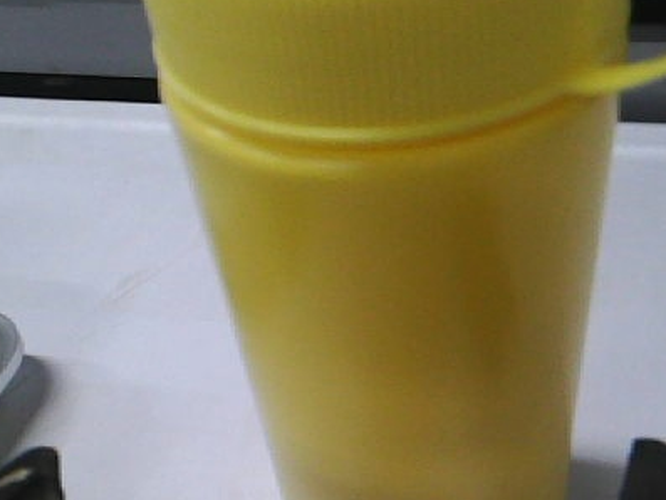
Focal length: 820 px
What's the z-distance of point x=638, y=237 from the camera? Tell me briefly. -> Point x=638, y=237 appears at a camera distance of 29.2 centimetres.
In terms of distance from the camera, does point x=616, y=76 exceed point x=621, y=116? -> nope
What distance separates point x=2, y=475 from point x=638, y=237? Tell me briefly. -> The straight-line distance between point x=2, y=475 and point x=638, y=237 is 24.4 centimetres.
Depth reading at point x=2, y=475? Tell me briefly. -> Looking through the camera, point x=2, y=475 is about 10.2 centimetres away.
